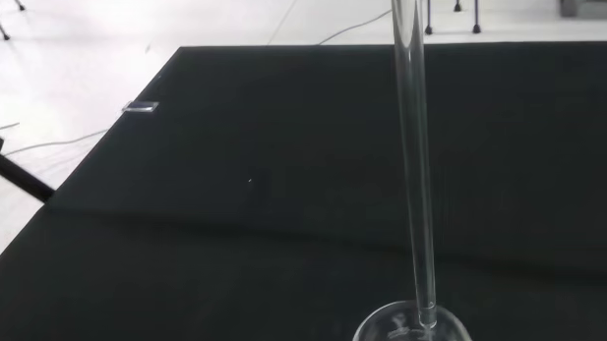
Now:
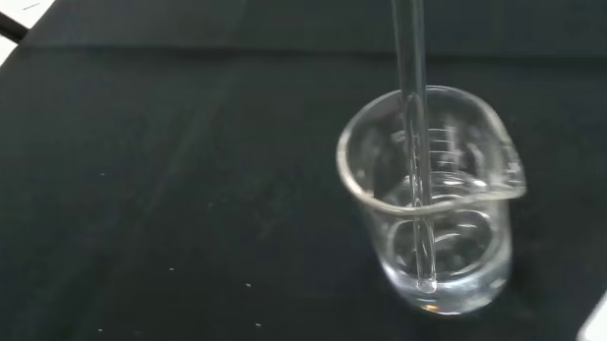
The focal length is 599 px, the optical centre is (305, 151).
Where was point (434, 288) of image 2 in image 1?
out of view
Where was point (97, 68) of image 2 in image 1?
[121, 234]
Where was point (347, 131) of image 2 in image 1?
[357, 333]
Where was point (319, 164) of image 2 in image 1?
[318, 339]
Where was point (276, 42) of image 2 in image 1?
[279, 224]
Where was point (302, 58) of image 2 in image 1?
[301, 240]
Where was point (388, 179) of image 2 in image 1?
out of view
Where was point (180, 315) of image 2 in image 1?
out of view
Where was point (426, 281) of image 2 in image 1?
out of view
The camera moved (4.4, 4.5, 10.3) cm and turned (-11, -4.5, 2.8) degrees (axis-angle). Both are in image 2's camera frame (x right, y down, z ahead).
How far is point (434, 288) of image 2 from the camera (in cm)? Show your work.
Match in image 1: out of view, so can't triangulate
Estimated depth: about 28.2 cm
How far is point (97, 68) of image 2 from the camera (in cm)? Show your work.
Match in image 1: (121, 234)
Lens distortion: small
With the camera's turn undone = (121, 234) rotated by (11, 4.5, -2.8) degrees = (174, 125)
Shift in x = 174 - 97 = 77 px
Pixels from centre = 174 - 305 = -131 px
Depth = (focal length * move right - pixels from centre * move ahead) / shift = (599 * 4.4 - (-131) * 10.3) / 77 = (2635.6 - (-1349.3)) / 77 = 3984.9 / 77 = 51.8 cm
